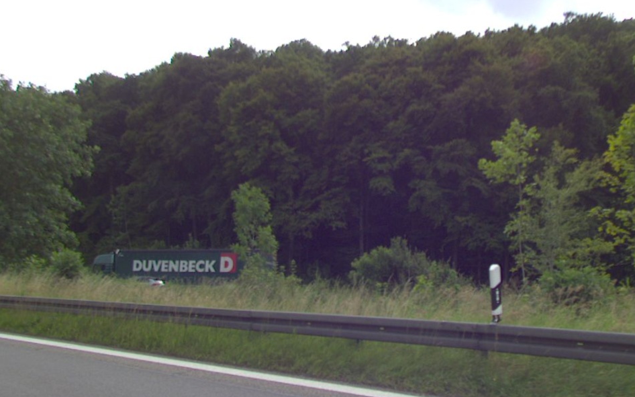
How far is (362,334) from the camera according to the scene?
8.61 metres

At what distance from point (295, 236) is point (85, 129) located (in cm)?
3985

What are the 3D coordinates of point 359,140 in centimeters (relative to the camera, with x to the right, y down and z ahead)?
(491, -640, 7689)

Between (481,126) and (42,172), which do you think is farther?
(481,126)

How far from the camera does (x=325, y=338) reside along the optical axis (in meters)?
9.17

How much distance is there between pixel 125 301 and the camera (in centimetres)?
1366

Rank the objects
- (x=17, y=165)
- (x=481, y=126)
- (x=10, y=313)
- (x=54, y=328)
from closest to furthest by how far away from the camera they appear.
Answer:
(x=54, y=328) < (x=10, y=313) < (x=17, y=165) < (x=481, y=126)

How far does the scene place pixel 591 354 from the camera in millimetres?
6565

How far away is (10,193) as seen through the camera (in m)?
37.1

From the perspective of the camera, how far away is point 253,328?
10169 mm

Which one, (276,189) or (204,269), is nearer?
(204,269)

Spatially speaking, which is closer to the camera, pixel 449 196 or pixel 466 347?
pixel 466 347

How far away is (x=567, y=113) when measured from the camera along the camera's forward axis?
68168 mm

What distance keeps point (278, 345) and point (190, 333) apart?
190cm

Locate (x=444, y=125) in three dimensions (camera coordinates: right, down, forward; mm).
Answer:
(13889, -7606, 72932)

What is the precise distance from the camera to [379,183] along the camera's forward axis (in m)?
73.8

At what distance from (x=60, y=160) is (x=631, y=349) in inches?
1347

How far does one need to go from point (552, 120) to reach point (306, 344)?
226ft

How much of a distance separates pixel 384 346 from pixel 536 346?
2393mm

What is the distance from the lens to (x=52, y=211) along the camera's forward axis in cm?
3729

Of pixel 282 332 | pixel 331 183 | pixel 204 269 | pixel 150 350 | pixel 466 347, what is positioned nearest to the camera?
pixel 466 347

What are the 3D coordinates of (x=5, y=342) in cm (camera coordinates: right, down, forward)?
(-601, 272, 1315)

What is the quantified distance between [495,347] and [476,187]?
6310 cm
